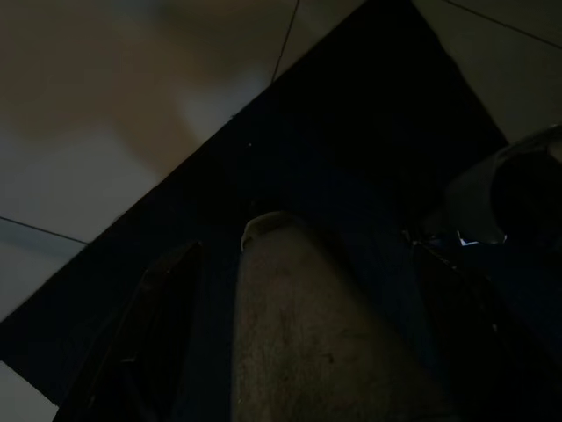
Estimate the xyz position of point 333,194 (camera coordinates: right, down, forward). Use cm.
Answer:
(9.1, -3.0, 61.8)

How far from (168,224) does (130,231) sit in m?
0.065

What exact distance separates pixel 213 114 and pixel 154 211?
0.636 ft

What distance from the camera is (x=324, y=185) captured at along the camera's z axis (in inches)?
24.24

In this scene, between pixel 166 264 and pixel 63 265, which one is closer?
pixel 166 264

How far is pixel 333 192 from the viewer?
2.025 feet

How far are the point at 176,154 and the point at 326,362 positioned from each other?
524 millimetres

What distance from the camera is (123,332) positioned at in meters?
0.069

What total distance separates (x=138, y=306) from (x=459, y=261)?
0.258 ft

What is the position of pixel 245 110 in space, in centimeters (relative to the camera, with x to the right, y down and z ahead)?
(-5.9, -16.8, 58.4)

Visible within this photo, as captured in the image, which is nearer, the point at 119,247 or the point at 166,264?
the point at 166,264

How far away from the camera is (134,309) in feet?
0.244

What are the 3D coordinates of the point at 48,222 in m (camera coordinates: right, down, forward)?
(-0.377, 0.018, 0.565)

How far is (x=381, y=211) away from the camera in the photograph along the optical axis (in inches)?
24.24

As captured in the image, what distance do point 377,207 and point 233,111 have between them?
296 mm

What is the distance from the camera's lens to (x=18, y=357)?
59.0 cm

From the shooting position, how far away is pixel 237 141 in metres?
0.598

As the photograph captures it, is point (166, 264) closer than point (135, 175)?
Yes

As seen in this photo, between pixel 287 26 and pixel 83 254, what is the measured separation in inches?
19.92

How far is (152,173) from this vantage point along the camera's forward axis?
1.882 ft

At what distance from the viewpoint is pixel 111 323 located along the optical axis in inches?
2.83
